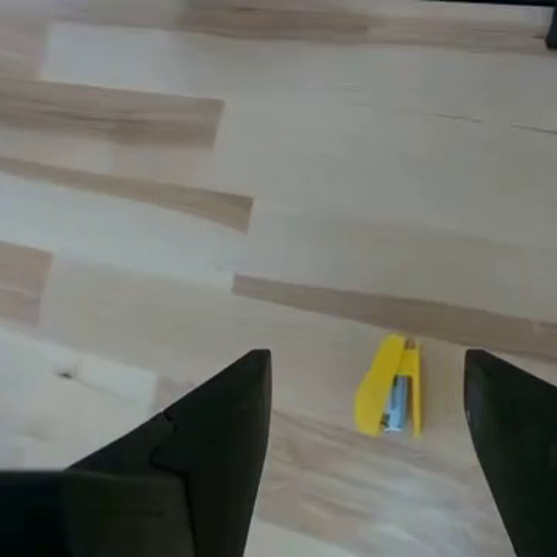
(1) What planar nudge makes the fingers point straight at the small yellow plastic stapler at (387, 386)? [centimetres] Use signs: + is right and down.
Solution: (1.3, 4.5)
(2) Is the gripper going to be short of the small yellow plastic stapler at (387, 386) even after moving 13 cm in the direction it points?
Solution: no
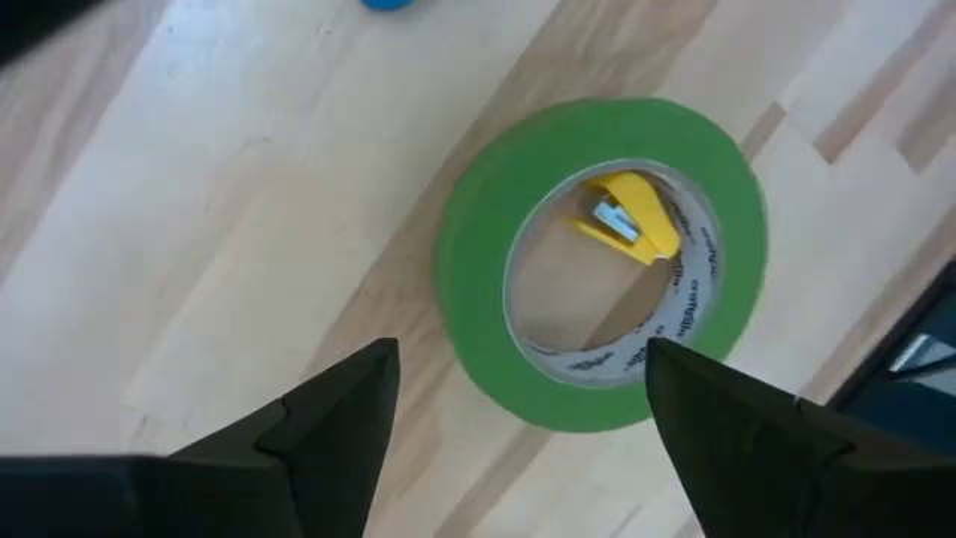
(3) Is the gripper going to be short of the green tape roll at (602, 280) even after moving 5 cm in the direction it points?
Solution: yes
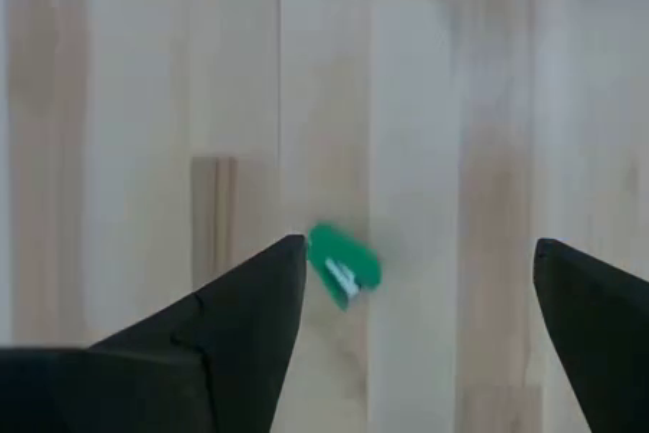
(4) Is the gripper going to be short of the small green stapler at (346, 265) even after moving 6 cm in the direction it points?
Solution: yes
